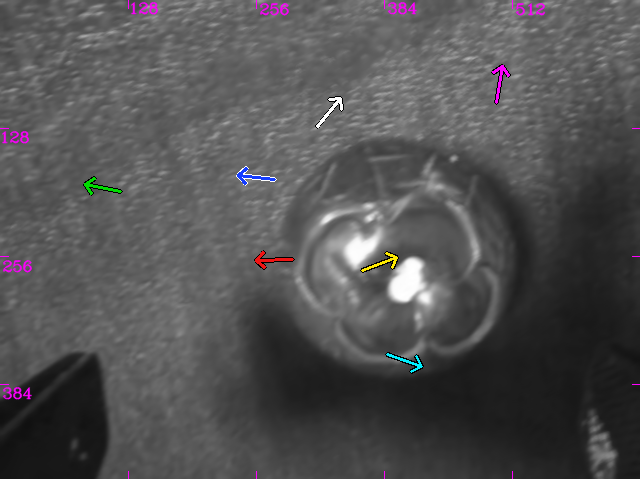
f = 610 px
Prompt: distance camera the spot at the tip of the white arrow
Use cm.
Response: 17.8 cm

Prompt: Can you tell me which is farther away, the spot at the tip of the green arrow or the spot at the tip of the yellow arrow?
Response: the spot at the tip of the green arrow

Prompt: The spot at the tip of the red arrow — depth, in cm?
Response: 18.9 cm

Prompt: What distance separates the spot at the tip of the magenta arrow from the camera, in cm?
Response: 17.7 cm

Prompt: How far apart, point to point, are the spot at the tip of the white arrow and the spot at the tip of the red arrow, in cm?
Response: 5.5 cm

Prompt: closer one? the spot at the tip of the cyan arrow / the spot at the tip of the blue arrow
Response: the spot at the tip of the cyan arrow

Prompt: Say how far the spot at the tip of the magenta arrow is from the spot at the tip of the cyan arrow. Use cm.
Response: 9.0 cm

